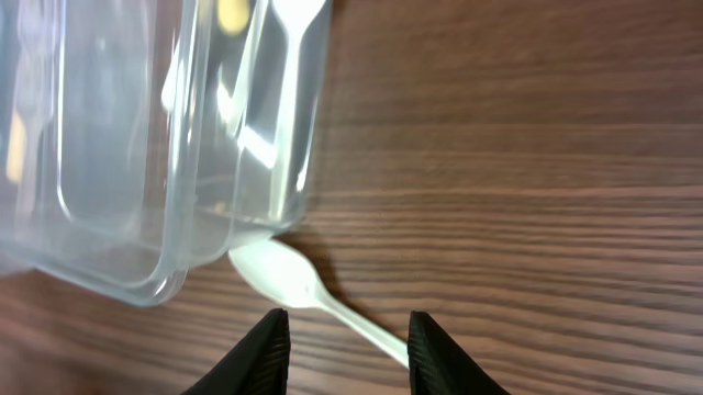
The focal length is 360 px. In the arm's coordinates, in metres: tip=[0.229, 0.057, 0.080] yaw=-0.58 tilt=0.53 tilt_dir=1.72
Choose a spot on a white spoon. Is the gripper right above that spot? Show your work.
White spoon: at (275, 268)
Spot straight below the gripper: (415, 259)
Gap right in the picture ≈ -0.077 m
Gap up in the picture ≈ -0.009 m
Picture right, in the arm's axes = (cos(yaw), sin(yaw)) = (cos(-0.58), sin(-0.58)) = (0.836, -0.548)
Picture up, in the arm's axes = (-sin(yaw), cos(yaw)) = (0.548, 0.836)
Move = gap right × picture right + gap up × picture up = -0.077 × (0.836, -0.548) + (-0.009) × (0.548, 0.836) = (-0.069, 0.035) m
New position = tip + move = (0.229, 0.057) + (-0.069, 0.035) = (0.160, 0.092) m
Distance to move = √((-0.069)² + 0.035²) = 0.077 m
Lined up (within 0.02 m)? 0.077 ≥ 0.02, so no
